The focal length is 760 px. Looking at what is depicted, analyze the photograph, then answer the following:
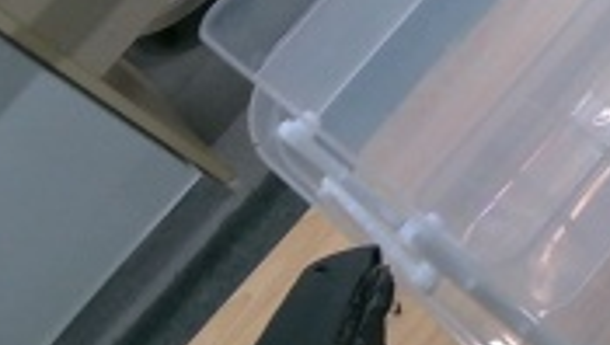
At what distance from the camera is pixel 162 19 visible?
1.894 m

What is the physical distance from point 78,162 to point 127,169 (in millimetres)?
81

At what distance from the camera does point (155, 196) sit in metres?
1.509

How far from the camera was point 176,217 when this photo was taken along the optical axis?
1.530 metres

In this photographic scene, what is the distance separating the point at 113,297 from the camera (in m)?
1.545

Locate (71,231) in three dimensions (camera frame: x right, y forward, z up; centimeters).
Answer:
(-40.5, 146.9, -11.1)

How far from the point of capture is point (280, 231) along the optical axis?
1.434 m

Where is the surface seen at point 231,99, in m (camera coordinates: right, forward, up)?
(-0.146, 1.728, 0.153)

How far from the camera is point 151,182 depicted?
1.492m

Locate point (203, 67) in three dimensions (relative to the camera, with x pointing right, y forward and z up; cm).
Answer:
(-21.7, 186.1, 23.4)

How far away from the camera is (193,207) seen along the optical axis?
60.49 inches

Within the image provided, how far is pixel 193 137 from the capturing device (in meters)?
1.621

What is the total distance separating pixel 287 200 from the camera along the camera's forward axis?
1.463 m
